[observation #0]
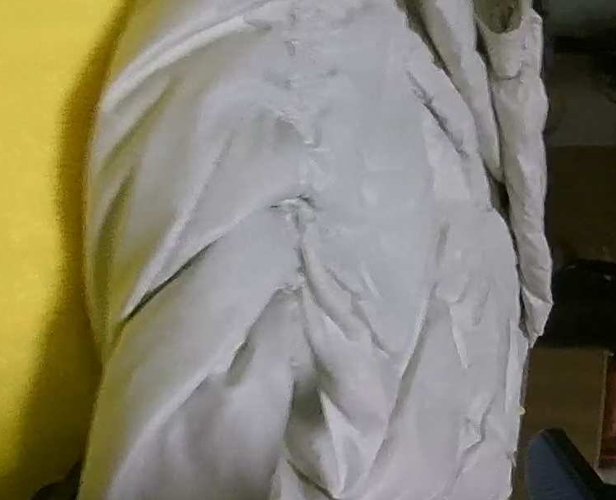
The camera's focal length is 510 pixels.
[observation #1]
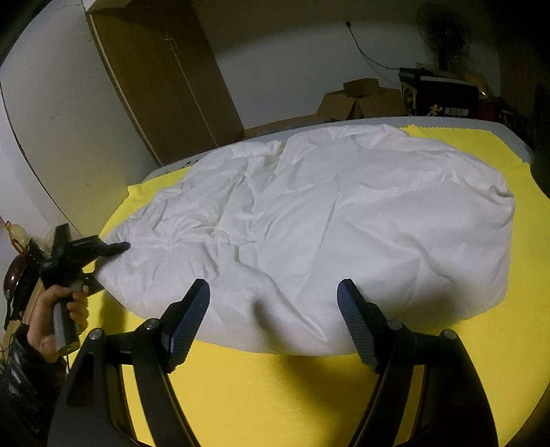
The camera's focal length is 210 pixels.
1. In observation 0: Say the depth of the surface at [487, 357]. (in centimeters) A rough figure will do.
39 cm
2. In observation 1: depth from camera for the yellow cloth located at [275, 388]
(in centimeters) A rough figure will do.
16 cm
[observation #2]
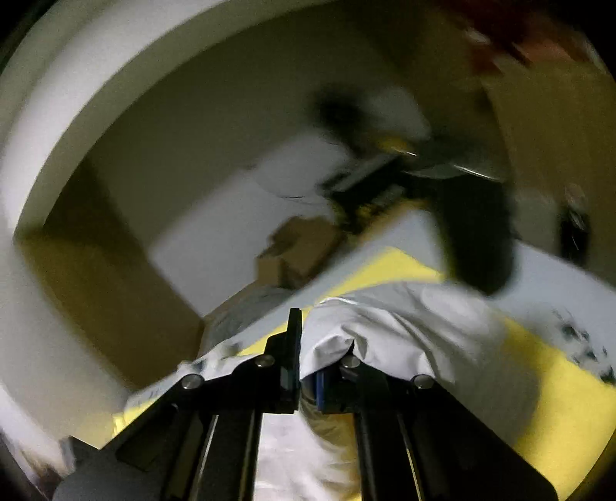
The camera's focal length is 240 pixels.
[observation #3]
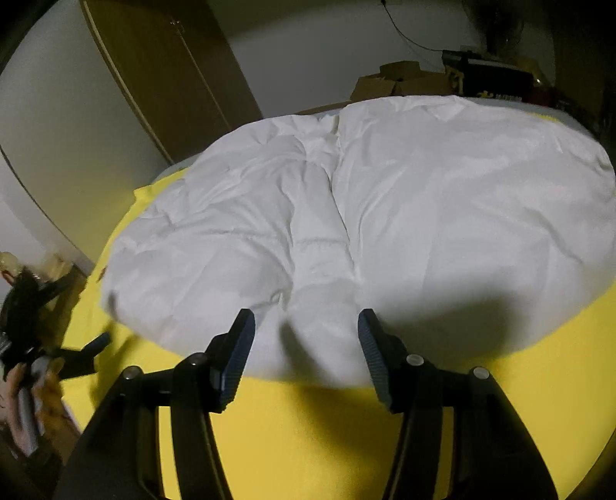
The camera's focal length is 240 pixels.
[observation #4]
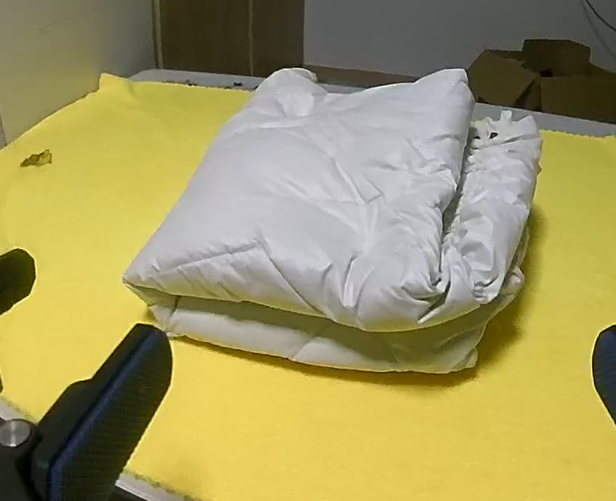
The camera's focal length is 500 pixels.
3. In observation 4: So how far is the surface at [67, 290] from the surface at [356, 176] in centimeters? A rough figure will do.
35 cm
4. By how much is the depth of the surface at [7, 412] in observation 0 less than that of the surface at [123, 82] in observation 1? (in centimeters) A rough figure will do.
56 cm
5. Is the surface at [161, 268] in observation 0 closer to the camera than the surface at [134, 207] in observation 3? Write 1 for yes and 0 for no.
1
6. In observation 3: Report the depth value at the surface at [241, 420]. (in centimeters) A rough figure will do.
18 cm
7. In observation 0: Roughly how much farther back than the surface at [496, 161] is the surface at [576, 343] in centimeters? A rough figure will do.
48 cm
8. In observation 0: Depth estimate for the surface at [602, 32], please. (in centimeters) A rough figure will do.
176 cm
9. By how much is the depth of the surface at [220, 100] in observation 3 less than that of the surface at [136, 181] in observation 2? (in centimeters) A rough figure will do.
33 cm
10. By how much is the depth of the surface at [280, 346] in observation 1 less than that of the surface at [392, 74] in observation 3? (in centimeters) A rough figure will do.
91 cm
